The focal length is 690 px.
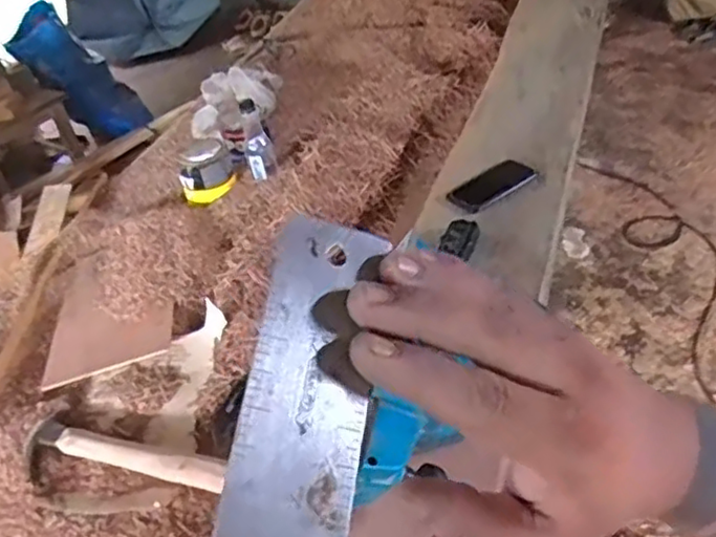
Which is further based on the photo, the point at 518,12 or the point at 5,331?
the point at 518,12

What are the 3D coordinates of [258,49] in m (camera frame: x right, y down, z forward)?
(-0.295, -0.649, 2.045)

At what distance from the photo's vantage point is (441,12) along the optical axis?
6.796 feet

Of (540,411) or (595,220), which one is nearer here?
(540,411)

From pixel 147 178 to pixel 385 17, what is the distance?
3.074 feet

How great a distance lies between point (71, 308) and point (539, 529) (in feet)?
3.477

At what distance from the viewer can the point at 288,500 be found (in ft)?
0.732

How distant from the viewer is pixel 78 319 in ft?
3.779

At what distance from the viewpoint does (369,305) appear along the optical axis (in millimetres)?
240

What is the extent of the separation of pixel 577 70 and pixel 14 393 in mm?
1311

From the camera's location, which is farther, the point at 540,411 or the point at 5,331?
the point at 5,331

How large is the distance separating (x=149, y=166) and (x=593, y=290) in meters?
1.463

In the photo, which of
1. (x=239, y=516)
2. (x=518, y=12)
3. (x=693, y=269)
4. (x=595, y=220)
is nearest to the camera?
(x=239, y=516)

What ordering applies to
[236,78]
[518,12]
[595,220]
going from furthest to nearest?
[595,220]
[518,12]
[236,78]

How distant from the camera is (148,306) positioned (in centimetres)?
113.0

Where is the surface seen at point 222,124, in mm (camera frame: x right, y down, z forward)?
(-285, -304, 1455)

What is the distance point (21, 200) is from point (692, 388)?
7.691ft

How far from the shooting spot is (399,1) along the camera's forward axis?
2.098 metres

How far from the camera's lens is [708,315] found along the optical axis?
214.7cm

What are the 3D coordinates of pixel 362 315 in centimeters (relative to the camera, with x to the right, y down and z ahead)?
(0.2, 1.6, 24.2)

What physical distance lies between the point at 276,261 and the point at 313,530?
3.070 feet

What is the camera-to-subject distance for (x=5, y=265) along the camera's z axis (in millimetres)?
2250

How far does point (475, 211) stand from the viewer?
112.1 cm
